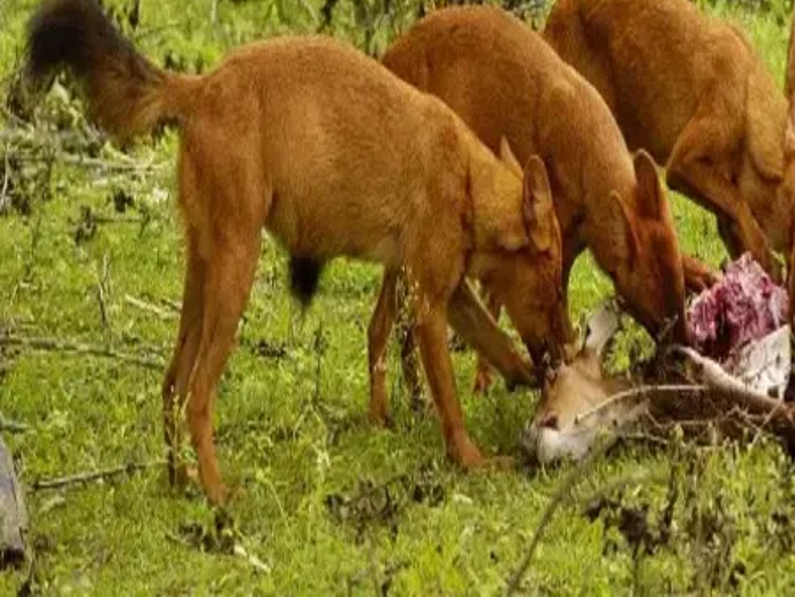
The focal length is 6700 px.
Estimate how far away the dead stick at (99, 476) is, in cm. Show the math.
Edges: (28, 487), (154, 462)
Physical size ≈ 31.5 cm
Size in pixels = √((154 − 28)² + (487 − 462)²) = 128 px
Depth = focal length × physical size / size in pixels = 6700 × 31.5 / 128 = 1648.8 cm
